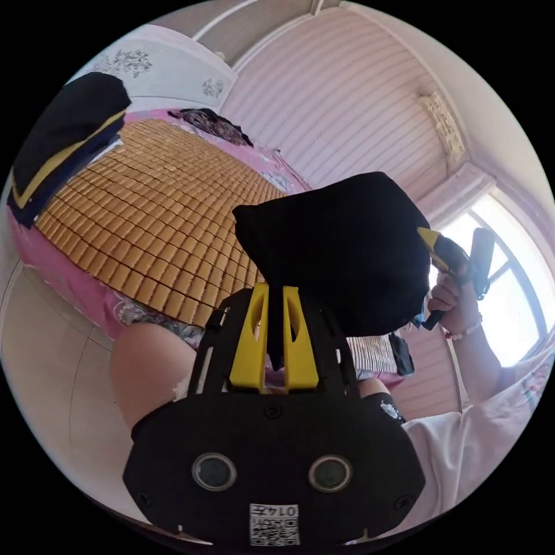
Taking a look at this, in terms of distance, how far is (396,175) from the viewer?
1.598 meters

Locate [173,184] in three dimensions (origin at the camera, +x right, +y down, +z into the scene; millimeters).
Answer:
(-289, -271, 339)

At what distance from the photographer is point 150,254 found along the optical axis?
23.1 centimetres

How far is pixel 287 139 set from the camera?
1487 millimetres

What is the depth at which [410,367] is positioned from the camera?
0.824 metres

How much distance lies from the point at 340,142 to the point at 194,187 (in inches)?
79.87

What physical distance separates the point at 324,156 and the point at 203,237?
209.7 centimetres

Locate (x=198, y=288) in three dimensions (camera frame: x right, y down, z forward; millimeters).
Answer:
(-145, 9, 269)

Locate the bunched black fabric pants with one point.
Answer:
[340, 248]

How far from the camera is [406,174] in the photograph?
60.43 inches

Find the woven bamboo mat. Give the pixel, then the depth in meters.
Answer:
[155,219], 0.264 meters

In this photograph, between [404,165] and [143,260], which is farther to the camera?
[404,165]

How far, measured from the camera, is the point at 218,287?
301 millimetres

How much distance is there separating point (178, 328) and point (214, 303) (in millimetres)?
78

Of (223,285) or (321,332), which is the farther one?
(223,285)

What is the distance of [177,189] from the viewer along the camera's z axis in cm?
34.1

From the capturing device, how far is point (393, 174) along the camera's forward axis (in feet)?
5.266

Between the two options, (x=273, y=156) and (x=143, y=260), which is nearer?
(x=143, y=260)

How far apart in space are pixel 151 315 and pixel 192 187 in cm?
37.8
